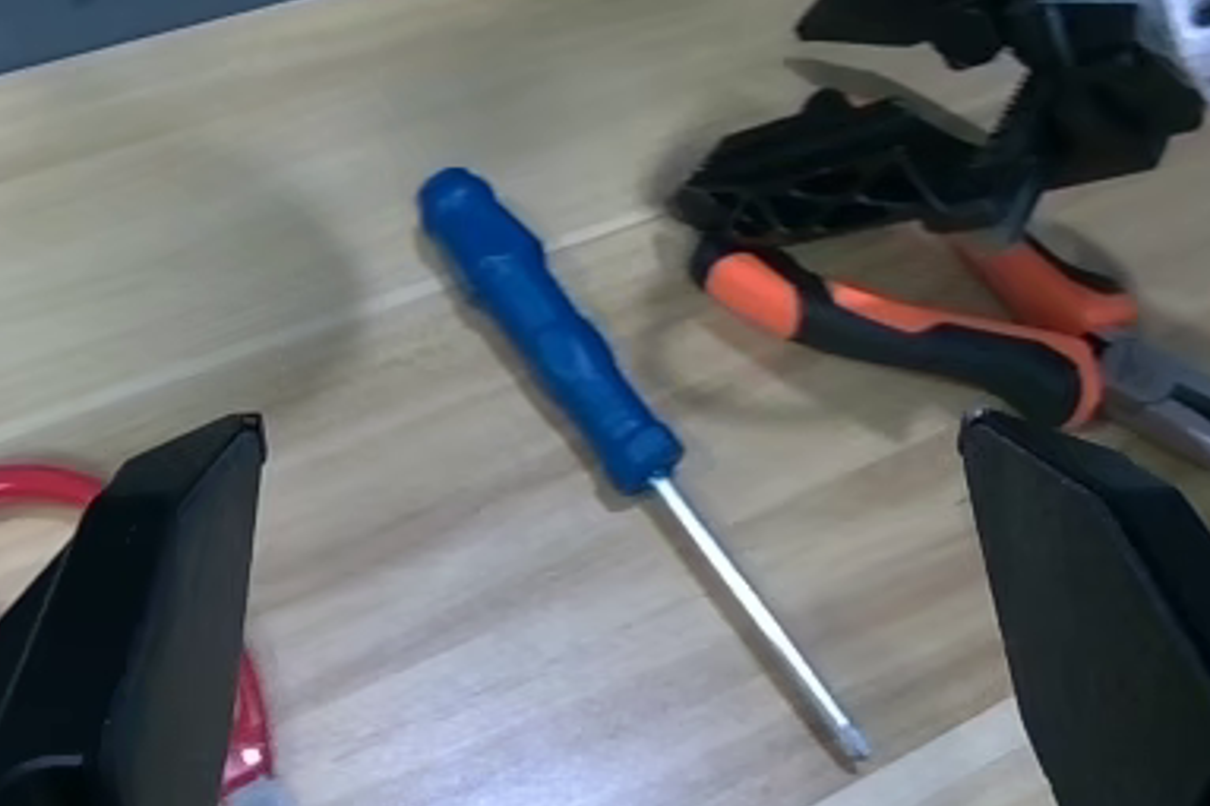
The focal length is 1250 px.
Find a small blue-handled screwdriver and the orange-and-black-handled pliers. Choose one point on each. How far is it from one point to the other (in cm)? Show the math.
Small blue-handled screwdriver: at (494, 254), depth ~ 27.6 cm
Orange-and-black-handled pliers: at (1069, 365), depth ~ 27.8 cm
Difference in the image plane ~ 13.1 cm
Depth difference = 27.8 - 27.6 = 0.2 cm
Total distance = sqrt(difference in the image plane**2 + depth difference**2) = sqrt(13.1**2 + 0.2**2) = 13.1 cm
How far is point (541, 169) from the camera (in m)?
0.311
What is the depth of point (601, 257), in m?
0.299
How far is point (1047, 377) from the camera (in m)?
0.277
